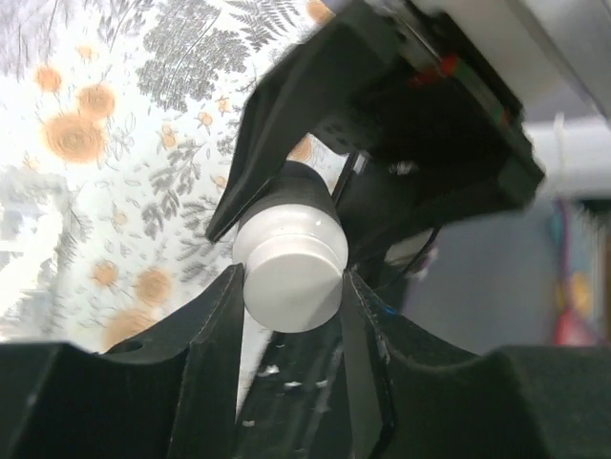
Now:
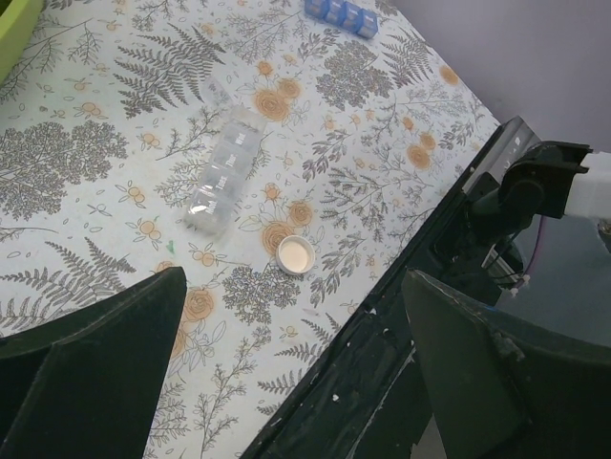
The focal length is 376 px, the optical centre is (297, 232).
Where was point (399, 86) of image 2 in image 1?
[257, 48]
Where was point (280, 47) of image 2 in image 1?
[66, 35]
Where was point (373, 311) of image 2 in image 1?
[274, 369]
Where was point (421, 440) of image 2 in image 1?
out of view
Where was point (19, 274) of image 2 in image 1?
out of view
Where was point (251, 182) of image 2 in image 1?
[71, 272]
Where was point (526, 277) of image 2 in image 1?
[432, 251]
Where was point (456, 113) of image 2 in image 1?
hidden
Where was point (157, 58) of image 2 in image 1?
out of view
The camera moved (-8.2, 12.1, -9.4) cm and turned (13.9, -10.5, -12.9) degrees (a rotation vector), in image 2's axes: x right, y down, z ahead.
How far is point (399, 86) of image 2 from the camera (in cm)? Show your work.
Same point in image 1: (257, 48)
Lens distortion: small
Corrected for the turn = (257, 48) rotated by (-13.9, 10.5, 12.9) degrees = (355, 153)
Shift in y = 153 - 86 = 67 px
Pixels from centre = 153 - 232 = -79 px
Depth = (focal length × move down - pixels from centre × move ahead) / shift = (376 × 12.1 - (-79) × (-9.4)) / 67 = (4549.6 - 742.6) / 67 = 3807 / 67 = 56.8 cm
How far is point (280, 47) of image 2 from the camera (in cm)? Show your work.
Same point in image 1: (66, 35)
Lens distortion: small
Corrected for the turn = (66, 35) rotated by (-13.9, 10.5, 12.9) degrees = (199, 119)
Shift in x = 199 - 280 = -81 px
Pixels from centre = 199 - 297 = -98 px
Depth = (focal length × move right - pixels from centre × move ahead) / shift = (376 × (-8.2) - (-98) × (-9.4)) / (-81) = (-3083.2 - 921.2) / (-81) = -4004.4 / (-81) = 49.4 cm
